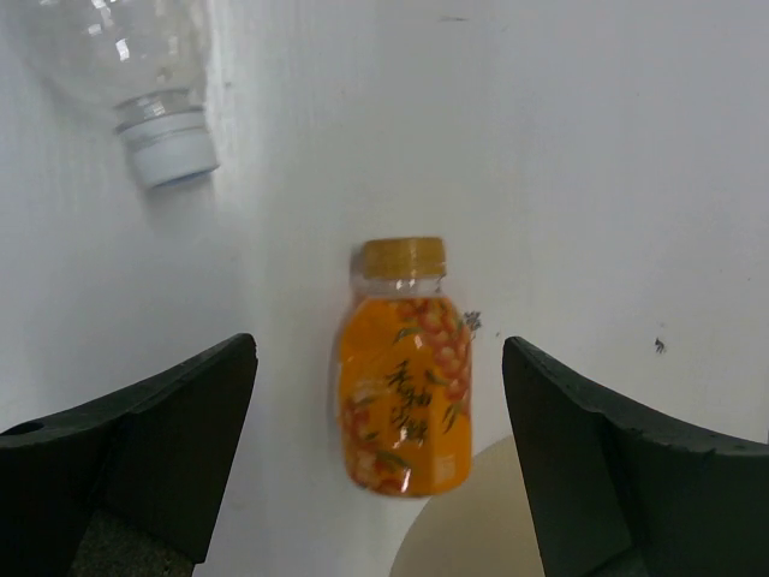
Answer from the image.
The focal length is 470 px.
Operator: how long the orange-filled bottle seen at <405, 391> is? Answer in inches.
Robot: I'd put the orange-filled bottle seen at <405, 391> at 4.5 inches.
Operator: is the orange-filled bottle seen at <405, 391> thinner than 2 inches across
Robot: No
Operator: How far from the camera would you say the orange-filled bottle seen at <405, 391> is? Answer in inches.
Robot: Approximately 8.0 inches.
